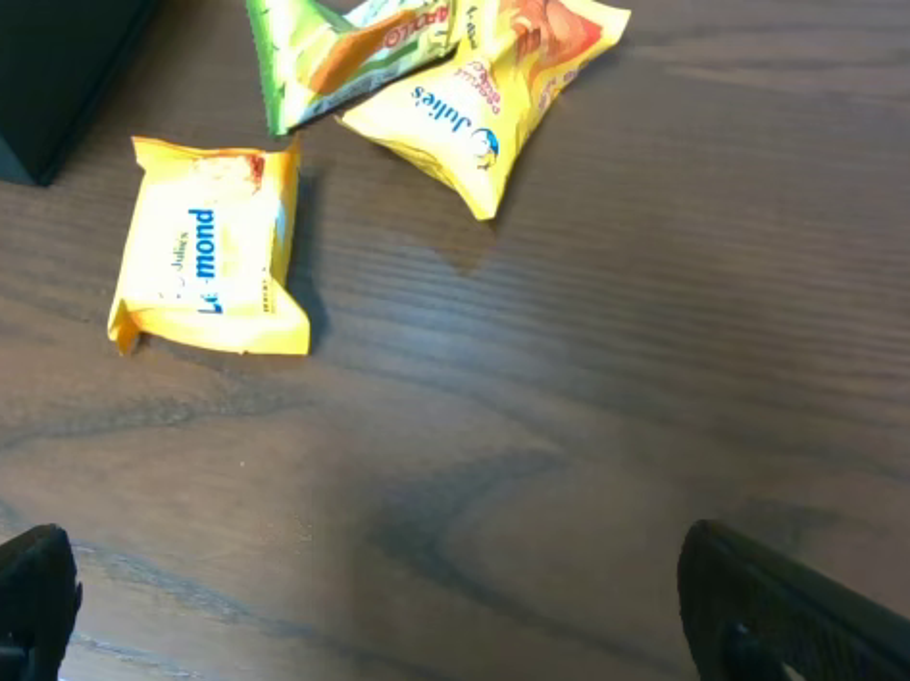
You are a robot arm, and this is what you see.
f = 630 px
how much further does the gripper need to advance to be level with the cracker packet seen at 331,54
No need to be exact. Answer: About 179 mm along the axis.
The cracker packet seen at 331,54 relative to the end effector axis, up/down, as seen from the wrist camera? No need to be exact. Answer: Should be 73 mm up.
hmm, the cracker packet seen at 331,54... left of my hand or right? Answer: It's left for the cracker packet seen at 331,54.
